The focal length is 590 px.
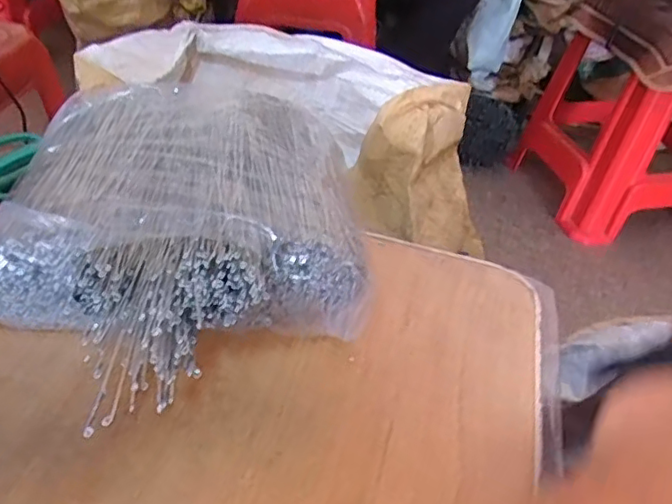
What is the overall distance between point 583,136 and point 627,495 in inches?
80.70

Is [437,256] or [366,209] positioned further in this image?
[366,209]

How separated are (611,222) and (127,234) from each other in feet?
4.95

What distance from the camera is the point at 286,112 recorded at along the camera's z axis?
432mm

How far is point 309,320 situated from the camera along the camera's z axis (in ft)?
1.10

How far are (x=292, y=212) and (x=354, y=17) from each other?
1.19 metres

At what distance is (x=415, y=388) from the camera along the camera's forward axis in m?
0.34

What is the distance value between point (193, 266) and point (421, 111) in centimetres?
26.4

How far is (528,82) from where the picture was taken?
2015 mm

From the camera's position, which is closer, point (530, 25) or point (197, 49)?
point (197, 49)

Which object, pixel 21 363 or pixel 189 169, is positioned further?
pixel 189 169

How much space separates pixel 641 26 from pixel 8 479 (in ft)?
4.98

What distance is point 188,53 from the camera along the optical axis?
571 mm

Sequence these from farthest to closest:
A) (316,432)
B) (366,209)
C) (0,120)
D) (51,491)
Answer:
(0,120) > (366,209) > (316,432) > (51,491)

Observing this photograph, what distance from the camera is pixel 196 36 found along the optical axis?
56.5 cm

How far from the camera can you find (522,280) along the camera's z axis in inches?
16.48

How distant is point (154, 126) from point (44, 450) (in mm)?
214

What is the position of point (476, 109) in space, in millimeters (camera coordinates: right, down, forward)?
(382, -389, 1637)

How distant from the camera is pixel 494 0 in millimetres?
1729

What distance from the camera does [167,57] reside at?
55.0cm

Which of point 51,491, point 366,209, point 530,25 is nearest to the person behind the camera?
point 51,491

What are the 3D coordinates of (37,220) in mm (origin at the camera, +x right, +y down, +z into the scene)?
(-155, -16, 299)

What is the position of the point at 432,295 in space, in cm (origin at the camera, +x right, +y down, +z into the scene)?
(6.5, 2.9, 40.2)
